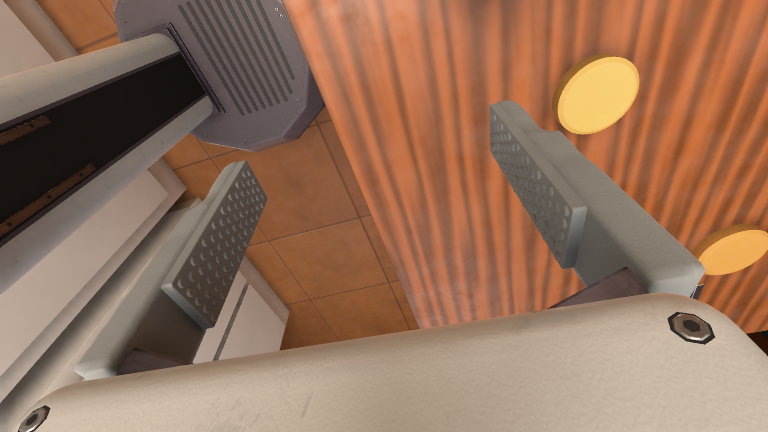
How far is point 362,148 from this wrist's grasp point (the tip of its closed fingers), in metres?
0.28

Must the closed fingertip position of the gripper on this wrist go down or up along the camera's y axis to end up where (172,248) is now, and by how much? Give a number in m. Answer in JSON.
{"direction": "down", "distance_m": 0.037}

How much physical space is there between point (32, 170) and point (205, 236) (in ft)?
1.74

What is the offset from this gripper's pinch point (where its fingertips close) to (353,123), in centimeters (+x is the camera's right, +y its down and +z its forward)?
(-3.1, -8.7, 25.4)

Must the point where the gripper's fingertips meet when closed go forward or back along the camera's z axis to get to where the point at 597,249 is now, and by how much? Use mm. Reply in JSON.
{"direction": "back", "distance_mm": 68}

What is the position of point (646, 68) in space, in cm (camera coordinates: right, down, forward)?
(29.3, -16.5, 36.4)

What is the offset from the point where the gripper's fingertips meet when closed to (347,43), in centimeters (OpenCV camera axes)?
(-3.2, -15.6, 20.1)

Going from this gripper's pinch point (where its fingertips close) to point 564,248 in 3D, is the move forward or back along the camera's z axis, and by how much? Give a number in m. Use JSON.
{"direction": "back", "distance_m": 0.058}

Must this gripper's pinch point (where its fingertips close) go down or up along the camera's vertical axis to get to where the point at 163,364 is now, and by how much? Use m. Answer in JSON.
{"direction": "down", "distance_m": 0.059}

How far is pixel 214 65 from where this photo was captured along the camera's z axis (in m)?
0.82

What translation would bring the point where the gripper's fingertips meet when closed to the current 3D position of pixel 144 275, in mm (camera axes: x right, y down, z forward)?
(-62, 44, -50)

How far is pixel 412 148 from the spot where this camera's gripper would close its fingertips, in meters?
0.28

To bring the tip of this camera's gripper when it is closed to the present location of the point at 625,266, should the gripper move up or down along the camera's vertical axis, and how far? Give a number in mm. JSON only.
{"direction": "down", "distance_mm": 37}

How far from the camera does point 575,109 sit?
0.37 m

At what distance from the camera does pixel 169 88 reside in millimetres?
723

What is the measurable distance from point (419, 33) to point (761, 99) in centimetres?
41.7

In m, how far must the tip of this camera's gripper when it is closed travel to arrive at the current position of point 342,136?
0.28

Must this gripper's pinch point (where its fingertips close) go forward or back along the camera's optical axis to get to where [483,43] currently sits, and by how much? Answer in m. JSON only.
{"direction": "forward", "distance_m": 0.203}

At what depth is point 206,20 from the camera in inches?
30.15

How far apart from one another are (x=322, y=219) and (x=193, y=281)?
1368mm
